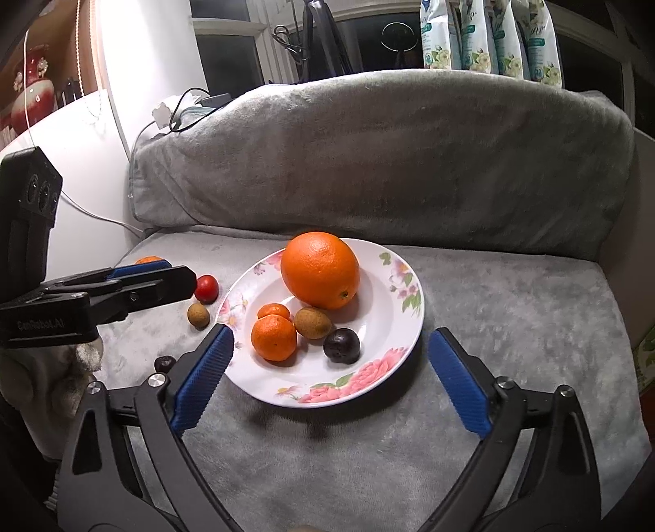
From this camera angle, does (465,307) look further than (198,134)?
No

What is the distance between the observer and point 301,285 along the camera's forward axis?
20.5cm

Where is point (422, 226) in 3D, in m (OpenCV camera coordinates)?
(0.106, -0.036, 0.274)

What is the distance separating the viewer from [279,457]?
12.9cm

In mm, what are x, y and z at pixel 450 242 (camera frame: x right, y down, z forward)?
(141, -18, 270)

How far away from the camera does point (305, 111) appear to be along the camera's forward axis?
0.757 feet

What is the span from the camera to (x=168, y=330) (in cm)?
24.5

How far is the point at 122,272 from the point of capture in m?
0.151

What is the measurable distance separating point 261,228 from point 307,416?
0.285 meters

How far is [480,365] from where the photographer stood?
2.98 inches

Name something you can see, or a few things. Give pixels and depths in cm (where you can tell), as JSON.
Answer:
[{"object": "white cabinet", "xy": [82, 164]}, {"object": "brown longan", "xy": [313, 322], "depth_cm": 19.4}, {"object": "floral plate", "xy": [393, 323], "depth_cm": 18.7}, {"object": "dark plum", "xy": [342, 346], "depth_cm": 17.6}, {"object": "red tomato", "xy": [206, 287], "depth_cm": 26.6}]

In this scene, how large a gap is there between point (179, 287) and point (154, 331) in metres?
0.198

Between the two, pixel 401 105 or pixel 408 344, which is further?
pixel 401 105

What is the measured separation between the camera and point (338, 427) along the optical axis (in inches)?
5.66

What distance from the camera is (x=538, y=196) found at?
191 mm

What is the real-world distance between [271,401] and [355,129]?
0.246 metres

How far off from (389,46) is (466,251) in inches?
60.09

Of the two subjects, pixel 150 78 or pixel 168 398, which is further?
pixel 150 78
